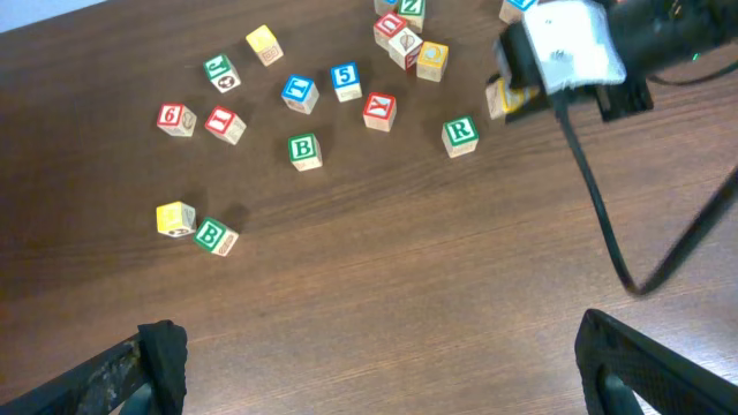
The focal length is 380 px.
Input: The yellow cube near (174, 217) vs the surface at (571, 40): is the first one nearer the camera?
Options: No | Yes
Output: No
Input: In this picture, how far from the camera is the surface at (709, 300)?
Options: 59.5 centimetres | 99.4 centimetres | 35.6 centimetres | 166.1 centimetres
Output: 35.6 centimetres
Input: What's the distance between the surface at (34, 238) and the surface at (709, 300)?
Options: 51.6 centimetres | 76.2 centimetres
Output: 76.2 centimetres
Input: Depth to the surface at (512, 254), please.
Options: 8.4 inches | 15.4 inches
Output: 15.4 inches
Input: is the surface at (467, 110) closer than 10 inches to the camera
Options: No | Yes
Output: No
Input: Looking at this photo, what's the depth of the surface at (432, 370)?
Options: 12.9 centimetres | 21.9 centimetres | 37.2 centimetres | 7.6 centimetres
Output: 37.2 centimetres
